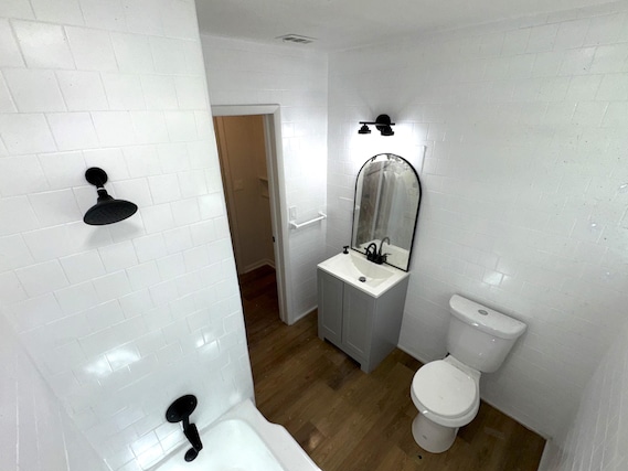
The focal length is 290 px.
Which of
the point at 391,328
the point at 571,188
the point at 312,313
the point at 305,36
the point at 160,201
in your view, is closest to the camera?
the point at 160,201

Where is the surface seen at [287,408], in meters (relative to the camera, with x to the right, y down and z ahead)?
(-0.19, 1.27, 2.05)

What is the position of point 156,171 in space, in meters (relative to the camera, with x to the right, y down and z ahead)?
(-0.63, -0.25, 1.16)

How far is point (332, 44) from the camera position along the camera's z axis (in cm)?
198

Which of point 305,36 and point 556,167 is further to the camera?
point 305,36

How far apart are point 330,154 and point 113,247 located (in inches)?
71.0

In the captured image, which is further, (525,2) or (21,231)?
(525,2)

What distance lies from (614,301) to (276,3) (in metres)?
2.13

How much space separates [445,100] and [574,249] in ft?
3.49

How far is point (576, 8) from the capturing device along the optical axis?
129 centimetres

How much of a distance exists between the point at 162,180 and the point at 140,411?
116 cm

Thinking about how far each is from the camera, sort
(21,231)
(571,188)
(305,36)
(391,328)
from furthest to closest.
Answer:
(391,328) → (305,36) → (571,188) → (21,231)

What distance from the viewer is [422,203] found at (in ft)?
6.63

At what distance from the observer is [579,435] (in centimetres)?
134

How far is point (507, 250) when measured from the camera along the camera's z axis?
5.68 ft

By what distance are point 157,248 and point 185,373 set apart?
0.73 metres

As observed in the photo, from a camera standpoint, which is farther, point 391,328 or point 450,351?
point 391,328

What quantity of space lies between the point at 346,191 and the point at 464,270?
1099mm

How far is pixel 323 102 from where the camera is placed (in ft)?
7.69

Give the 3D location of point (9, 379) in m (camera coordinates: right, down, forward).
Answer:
(-0.83, 0.39, 0.76)

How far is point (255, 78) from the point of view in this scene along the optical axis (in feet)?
6.32

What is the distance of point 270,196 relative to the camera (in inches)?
95.4

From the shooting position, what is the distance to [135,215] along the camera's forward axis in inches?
45.2
